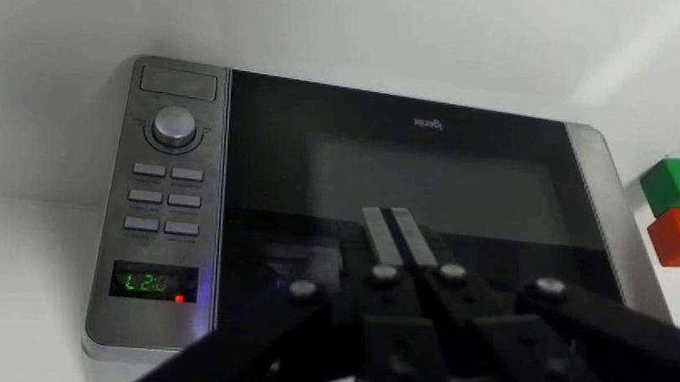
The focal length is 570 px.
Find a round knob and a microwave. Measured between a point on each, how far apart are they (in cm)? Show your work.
Round knob: at (175, 122), depth ~ 41.9 cm
Microwave: at (260, 154), depth ~ 43.7 cm
Offset in the image plane ~ 6.6 cm
Depth offset = 43.7 - 41.9 = 1.8 cm
Distance = sqrt(offset in the image plane**2 + depth offset**2) = sqrt(6.6**2 + 1.8**2) = 6.8 cm
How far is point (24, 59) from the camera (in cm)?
48.3
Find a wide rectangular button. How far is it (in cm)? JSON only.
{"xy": [186, 229], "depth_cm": 39.0}
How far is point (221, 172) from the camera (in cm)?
42.0
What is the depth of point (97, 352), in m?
0.35
